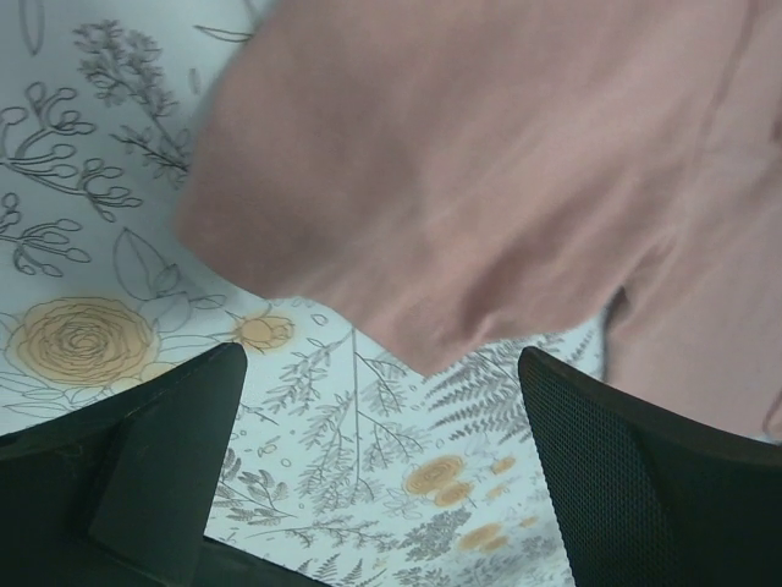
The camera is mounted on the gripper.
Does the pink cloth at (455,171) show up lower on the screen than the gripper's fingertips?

no

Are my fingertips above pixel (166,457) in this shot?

yes

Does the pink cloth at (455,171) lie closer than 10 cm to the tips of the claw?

yes

